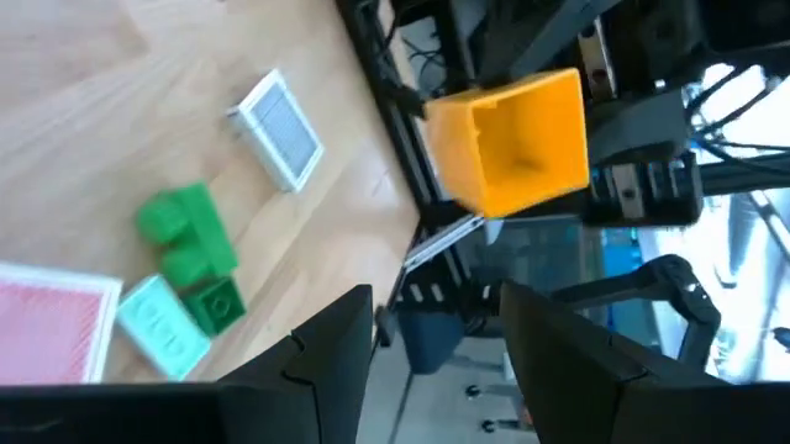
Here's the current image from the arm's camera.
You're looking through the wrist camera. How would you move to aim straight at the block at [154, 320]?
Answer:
left 16cm, down 8cm
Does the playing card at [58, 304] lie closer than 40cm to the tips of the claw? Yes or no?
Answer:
yes
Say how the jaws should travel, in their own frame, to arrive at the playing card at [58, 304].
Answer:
left 18cm, down 5cm, forward 7cm
